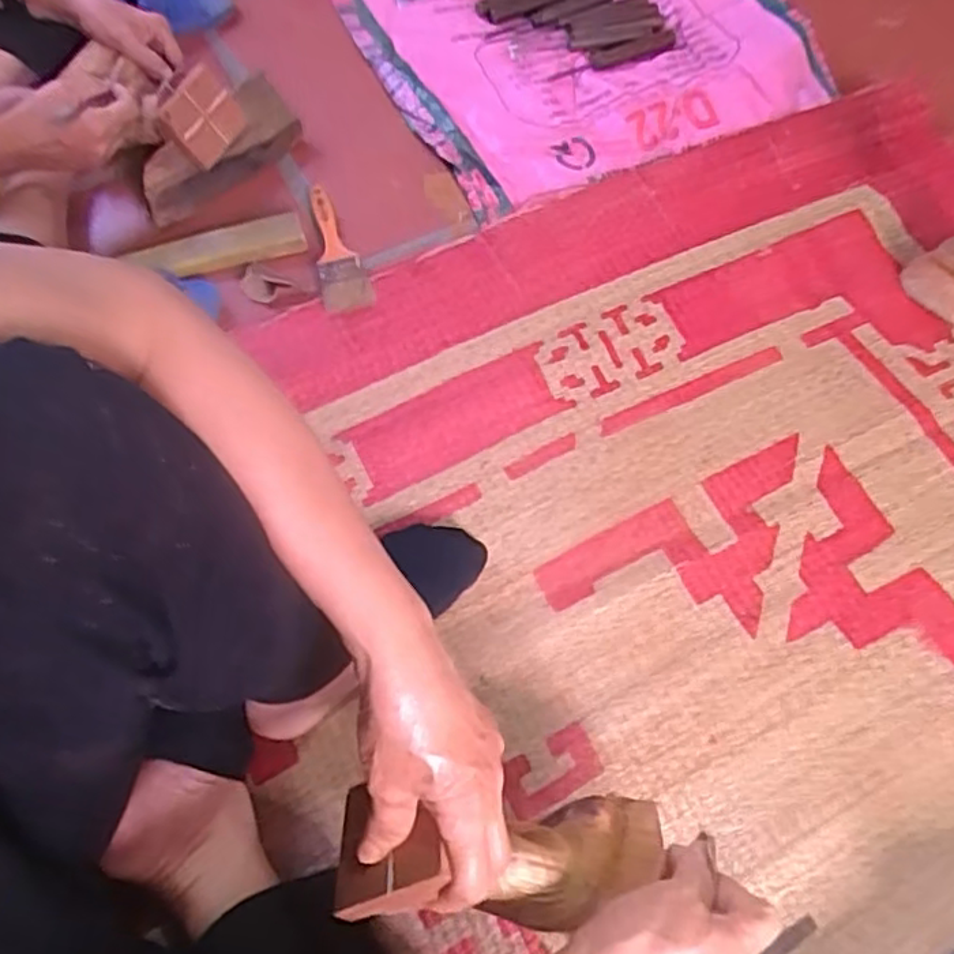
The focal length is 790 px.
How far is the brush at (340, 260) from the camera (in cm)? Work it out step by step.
Edges: (315, 185), (347, 311)
Physical size across the line of sight ≈ 13.1 cm
Size in the image = sqrt((347 - 315)^2 + (311 - 185)^2) = 130 px
Distance = focal length * physical size / size in the image = 790 * 13.1 / 130 = 79.6 cm
